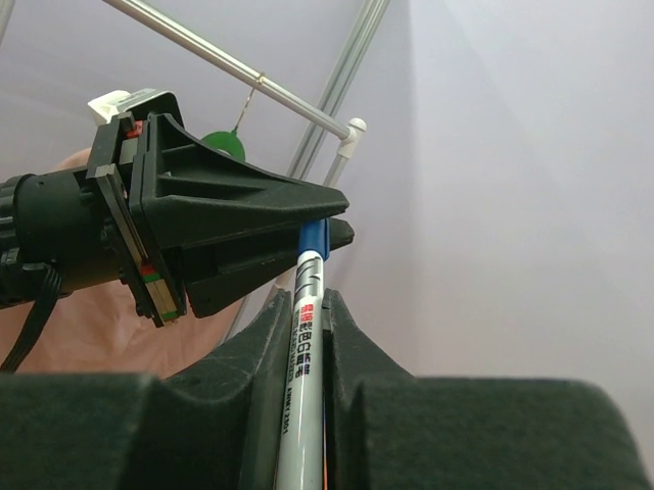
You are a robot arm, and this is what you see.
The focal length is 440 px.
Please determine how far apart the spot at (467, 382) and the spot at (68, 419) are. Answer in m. 0.030
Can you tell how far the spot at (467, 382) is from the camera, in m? 0.034
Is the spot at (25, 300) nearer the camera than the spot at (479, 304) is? yes
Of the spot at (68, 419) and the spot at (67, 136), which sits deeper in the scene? spot at (67, 136)
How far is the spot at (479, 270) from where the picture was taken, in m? 0.717
